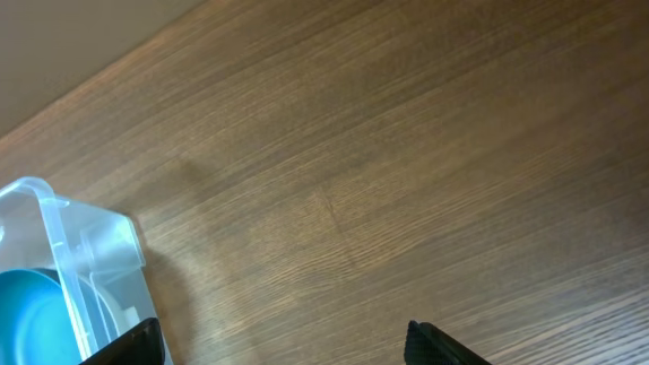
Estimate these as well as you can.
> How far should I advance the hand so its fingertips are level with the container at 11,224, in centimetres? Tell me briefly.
Something like 26.5 cm.
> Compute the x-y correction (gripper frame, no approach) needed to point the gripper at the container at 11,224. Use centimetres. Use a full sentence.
Move the gripper 30.0 cm to the left and 10.9 cm down.
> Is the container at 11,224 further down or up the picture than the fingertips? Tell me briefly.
In the picture, the container at 11,224 appears further up.
